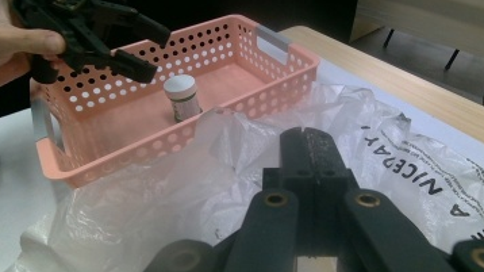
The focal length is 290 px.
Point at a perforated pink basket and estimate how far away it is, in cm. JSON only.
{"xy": [107, 127], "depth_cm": 40.5}
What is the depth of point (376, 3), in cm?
157.5
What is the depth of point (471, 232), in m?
0.237
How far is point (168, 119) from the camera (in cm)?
41.2
